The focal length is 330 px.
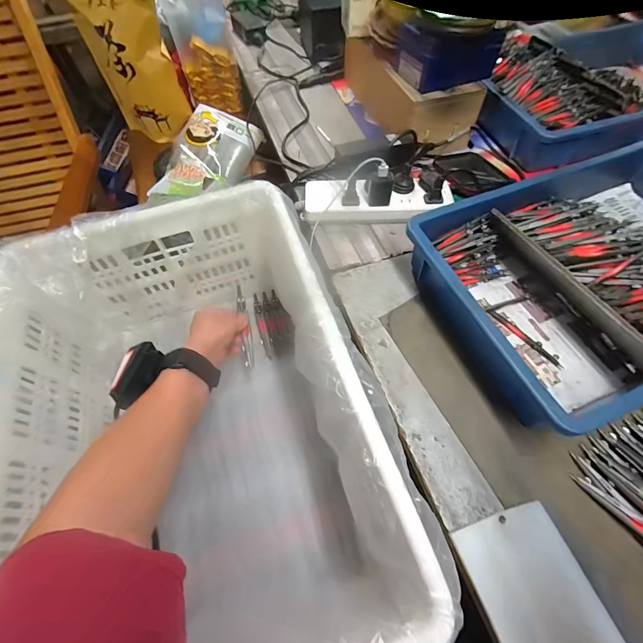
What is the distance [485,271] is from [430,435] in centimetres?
24.5

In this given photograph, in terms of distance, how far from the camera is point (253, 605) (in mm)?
366

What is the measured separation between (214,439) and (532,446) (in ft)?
1.274

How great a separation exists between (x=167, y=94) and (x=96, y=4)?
0.551ft

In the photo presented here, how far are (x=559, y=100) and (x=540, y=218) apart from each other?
0.282 m

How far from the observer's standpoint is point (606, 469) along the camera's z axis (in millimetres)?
328

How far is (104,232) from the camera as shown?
0.418m

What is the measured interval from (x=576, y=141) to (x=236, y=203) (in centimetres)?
53.2

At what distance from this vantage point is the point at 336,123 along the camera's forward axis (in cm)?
68.8

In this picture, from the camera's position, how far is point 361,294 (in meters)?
0.459

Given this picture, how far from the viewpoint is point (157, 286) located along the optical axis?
509 mm

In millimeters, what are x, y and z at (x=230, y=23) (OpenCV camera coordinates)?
(-251, -825, 917)

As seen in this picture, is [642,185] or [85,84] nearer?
[642,185]

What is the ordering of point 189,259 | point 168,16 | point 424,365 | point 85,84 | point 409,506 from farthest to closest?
point 85,84 → point 168,16 → point 189,259 → point 424,365 → point 409,506

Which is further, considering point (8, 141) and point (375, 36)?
point (8, 141)

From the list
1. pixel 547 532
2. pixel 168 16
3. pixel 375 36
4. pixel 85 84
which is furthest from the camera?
pixel 85 84

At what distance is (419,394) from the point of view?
0.383m

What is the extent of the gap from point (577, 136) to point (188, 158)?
0.665 m

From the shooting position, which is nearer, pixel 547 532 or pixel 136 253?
pixel 547 532

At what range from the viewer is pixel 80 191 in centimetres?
80.4

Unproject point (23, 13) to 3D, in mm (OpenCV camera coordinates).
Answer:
(-745, -770, 828)

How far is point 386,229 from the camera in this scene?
0.513m

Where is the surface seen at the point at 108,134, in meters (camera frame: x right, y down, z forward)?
(-0.791, -0.695, 1.233)
